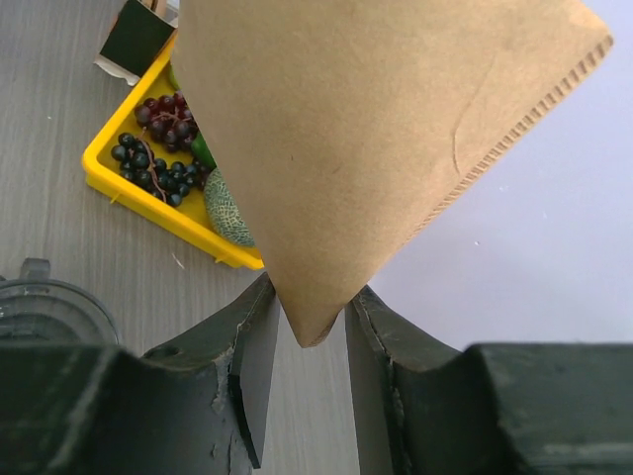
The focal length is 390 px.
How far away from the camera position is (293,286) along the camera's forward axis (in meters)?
0.120

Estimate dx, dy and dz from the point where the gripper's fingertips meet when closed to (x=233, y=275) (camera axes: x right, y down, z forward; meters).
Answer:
(-0.116, 0.037, 0.399)

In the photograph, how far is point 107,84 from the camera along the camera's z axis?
50.7 centimetres

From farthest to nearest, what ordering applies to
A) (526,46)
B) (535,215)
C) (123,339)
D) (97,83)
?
(535,215) → (97,83) → (123,339) → (526,46)

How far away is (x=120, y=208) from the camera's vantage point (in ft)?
1.534

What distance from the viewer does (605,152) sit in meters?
0.483

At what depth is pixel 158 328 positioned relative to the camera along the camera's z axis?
0.455 meters

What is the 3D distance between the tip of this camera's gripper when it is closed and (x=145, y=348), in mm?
363

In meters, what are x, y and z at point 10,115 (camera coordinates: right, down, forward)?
(-0.335, -0.133, 0.418)

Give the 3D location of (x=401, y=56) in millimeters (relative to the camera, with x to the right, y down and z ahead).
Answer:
(16, -34, 73)

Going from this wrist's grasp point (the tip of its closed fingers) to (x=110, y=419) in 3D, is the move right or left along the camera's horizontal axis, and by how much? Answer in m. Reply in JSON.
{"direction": "left", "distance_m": 0.016}

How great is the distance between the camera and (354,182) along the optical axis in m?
0.091

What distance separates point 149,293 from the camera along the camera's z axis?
1.510 feet

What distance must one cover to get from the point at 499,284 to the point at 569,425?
577 mm

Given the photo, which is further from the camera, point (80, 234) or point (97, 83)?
point (97, 83)

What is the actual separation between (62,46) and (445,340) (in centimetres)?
66.6

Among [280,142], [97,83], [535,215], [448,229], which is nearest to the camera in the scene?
[280,142]

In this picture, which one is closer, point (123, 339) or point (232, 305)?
point (232, 305)

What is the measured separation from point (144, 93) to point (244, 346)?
1.577 ft

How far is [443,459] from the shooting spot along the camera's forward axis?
0.151ft

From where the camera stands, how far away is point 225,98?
92mm

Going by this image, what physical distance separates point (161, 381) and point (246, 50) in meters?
0.067

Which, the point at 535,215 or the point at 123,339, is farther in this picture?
the point at 535,215

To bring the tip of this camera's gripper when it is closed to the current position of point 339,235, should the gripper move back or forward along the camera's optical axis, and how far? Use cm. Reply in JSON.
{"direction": "back", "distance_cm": 4.8}

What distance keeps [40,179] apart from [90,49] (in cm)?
20.4

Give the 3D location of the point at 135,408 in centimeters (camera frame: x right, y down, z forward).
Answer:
(-1.9, 1.8, 4.0)

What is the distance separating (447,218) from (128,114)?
480 millimetres
